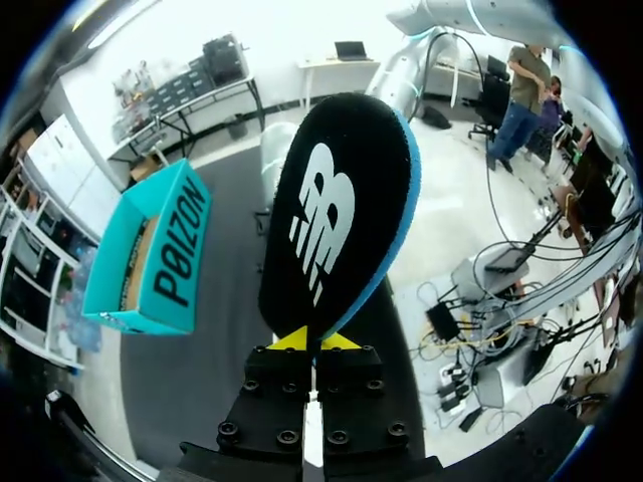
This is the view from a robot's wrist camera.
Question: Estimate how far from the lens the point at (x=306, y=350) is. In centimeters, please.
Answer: around 8.9 cm

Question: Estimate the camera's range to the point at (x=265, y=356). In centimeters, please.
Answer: around 8.1 cm

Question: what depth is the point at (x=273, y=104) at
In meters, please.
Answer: around 2.422 m

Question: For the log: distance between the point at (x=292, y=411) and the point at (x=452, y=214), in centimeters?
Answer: around 167.6 cm

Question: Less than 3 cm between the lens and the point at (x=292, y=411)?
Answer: nope

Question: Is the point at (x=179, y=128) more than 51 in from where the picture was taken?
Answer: yep

